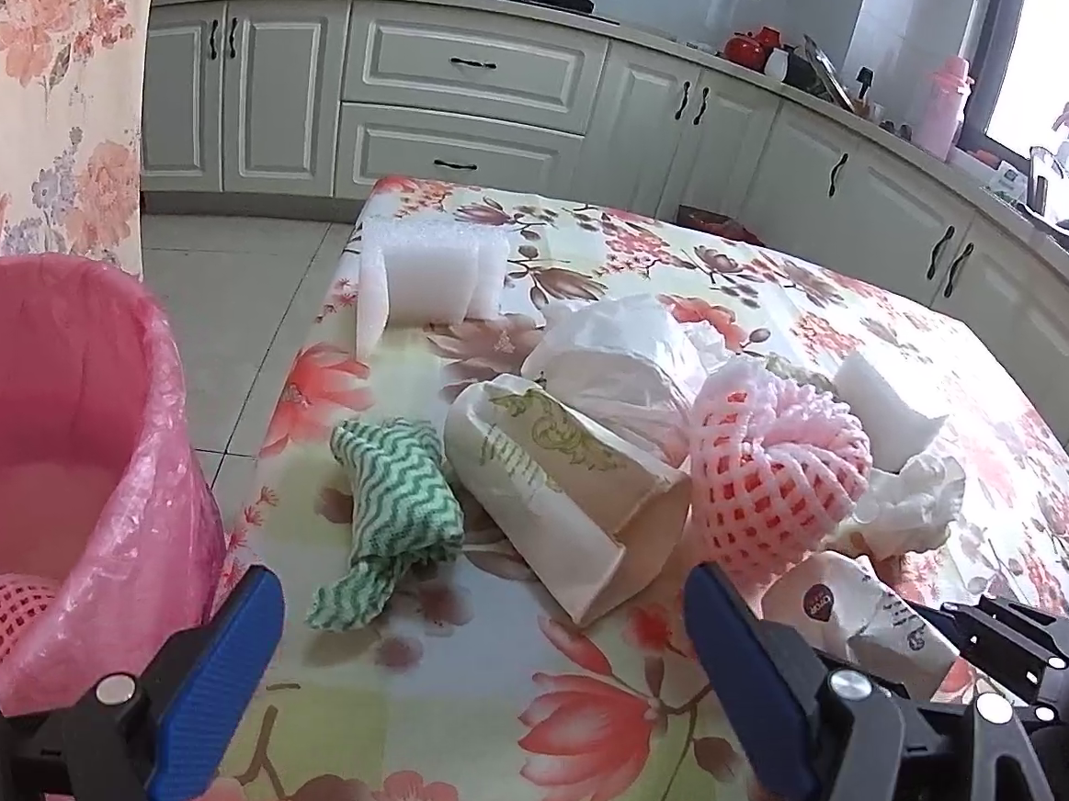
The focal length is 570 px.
Input: i need the depth for the paper bag at (592, 513)
(in inches)
Output: It's about 8.2 inches away.
Input: If you measured the paper bag at (592, 513) with a tape, what would you get along its longest side? (in inches)
Output: About 4.0 inches.
Input: From the paper bag at (592, 513), how far is the green rag at (408, 516)? (in inches)
Output: Roughly 2.8 inches.
